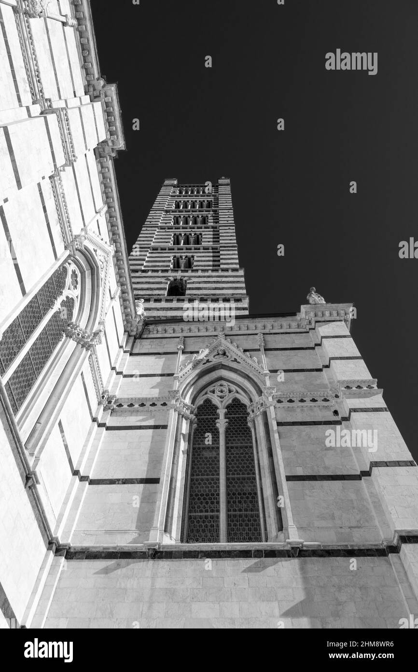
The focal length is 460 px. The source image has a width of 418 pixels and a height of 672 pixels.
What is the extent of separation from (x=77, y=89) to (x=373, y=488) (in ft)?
43.5

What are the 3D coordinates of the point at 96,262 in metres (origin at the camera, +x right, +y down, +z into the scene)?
(-3.43, -2.24, 14.00)

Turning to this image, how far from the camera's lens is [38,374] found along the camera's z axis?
421 inches

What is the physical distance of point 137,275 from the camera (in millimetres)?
28203

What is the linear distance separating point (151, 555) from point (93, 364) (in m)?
5.64

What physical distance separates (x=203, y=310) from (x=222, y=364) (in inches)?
348

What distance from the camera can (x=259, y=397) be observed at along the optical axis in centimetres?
1310

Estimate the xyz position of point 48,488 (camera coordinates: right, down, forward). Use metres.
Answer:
(-3.32, 3.13, 9.47)

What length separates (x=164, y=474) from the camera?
10.8 meters

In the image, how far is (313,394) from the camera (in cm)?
1313

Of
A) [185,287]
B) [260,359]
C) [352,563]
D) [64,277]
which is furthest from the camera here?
[185,287]

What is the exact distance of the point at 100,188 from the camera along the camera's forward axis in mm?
15086

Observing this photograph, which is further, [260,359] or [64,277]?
[260,359]

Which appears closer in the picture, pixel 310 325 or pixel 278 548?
pixel 278 548

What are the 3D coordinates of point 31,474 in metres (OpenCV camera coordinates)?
(-3.27, 2.54, 8.46)

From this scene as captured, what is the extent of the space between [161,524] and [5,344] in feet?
16.0

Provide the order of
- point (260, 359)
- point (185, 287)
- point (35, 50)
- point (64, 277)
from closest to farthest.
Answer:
point (35, 50), point (64, 277), point (260, 359), point (185, 287)

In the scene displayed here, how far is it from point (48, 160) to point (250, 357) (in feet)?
26.3

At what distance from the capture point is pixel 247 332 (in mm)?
16562

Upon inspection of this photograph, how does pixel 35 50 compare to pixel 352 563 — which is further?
pixel 35 50

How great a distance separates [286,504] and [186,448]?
323cm

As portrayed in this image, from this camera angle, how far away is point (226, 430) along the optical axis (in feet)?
41.9

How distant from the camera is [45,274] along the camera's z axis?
33.8ft
